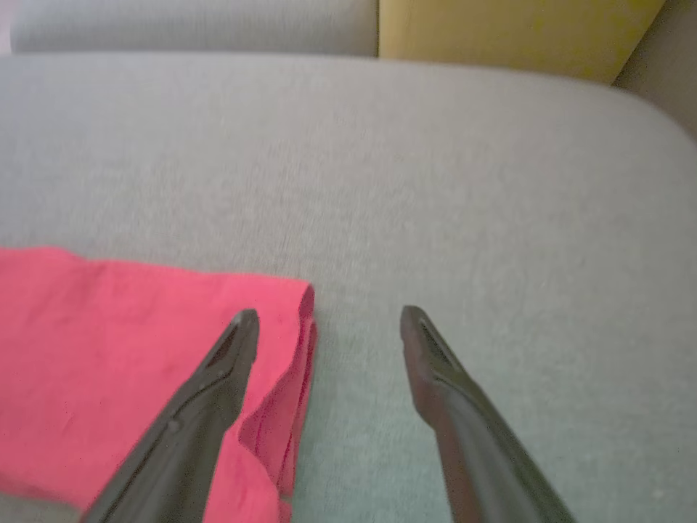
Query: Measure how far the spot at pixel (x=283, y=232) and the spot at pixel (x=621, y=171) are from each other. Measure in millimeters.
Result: Roughly 257 millimetres.
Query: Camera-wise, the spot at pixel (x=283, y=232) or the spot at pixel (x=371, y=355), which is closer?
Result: The spot at pixel (x=371, y=355).
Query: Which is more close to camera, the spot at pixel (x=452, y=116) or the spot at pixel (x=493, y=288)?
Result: The spot at pixel (x=493, y=288).
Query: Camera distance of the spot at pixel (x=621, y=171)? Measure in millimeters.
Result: Roughly 282 millimetres.
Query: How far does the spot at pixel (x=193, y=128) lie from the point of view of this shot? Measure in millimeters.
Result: Roughly 276 millimetres.
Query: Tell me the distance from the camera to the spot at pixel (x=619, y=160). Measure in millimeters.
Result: Roughly 291 millimetres.
